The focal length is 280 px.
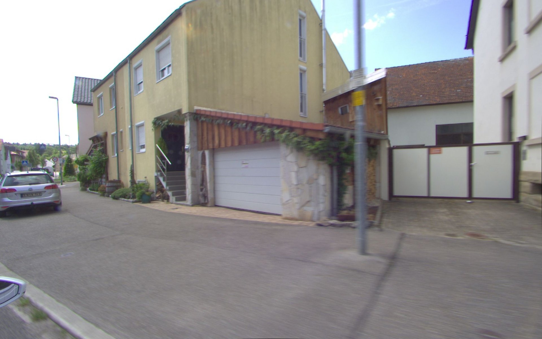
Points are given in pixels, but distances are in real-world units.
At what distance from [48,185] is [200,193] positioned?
5122 millimetres

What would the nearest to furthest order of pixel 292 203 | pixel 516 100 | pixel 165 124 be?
pixel 292 203 → pixel 516 100 → pixel 165 124

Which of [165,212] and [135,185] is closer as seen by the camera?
[165,212]

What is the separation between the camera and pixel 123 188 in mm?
15523

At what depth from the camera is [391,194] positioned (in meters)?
9.32

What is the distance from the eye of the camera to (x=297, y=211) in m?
6.92

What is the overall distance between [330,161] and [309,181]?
69cm

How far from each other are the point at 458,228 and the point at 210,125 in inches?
297

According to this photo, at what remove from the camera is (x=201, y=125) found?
990 centimetres

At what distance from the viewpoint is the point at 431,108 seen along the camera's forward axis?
22760mm

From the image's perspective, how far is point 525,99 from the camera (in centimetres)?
774

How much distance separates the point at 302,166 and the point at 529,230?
4.74 metres

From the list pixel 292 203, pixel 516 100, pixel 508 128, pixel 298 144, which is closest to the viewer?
pixel 298 144

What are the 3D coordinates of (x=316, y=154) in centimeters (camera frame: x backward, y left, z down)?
(-644, -104, -45)

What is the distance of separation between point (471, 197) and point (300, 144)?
5.85m

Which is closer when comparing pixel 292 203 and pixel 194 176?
pixel 292 203

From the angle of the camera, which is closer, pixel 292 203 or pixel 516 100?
pixel 292 203

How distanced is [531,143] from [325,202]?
225 inches

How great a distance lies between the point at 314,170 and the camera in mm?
6711

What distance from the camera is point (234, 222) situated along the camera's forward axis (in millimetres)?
7005

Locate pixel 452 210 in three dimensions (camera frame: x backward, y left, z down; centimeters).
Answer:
(-770, -503, 96)

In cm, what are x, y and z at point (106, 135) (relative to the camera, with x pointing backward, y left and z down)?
(-1753, 1044, -237)

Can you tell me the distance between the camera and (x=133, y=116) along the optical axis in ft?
46.0
